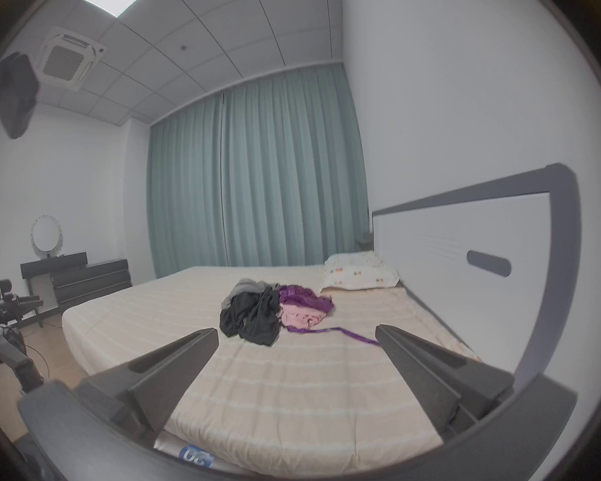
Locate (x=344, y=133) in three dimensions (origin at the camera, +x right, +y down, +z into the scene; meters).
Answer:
(0.499, -1.183, 1.736)

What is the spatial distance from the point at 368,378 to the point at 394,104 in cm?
118.8

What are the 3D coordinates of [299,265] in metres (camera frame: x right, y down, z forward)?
(-0.012, 0.279, 1.957)

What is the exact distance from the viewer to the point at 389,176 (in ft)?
3.338

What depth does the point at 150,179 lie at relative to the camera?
2.243 meters

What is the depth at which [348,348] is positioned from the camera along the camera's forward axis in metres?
0.466

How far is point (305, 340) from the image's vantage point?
0.526m

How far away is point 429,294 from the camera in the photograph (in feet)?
1.904

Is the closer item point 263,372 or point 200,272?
point 263,372

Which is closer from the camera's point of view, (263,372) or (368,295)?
(263,372)

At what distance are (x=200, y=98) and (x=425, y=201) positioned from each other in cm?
314.3

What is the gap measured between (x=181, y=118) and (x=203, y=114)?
47.3 centimetres

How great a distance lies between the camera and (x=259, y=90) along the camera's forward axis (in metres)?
1.828

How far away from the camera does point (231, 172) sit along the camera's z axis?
1983mm

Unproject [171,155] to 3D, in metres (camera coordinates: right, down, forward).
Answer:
(-1.987, -1.341, 2.128)

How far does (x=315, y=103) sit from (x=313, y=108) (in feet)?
0.234

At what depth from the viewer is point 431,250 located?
22.80 inches

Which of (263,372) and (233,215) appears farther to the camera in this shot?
(233,215)

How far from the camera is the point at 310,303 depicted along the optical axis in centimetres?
65.8

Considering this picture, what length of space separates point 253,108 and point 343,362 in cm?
259.1

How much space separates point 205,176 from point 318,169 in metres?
1.469

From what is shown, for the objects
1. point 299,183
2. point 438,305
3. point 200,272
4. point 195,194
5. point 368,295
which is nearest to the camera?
point 438,305

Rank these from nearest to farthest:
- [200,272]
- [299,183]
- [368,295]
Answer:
[368,295] → [200,272] → [299,183]
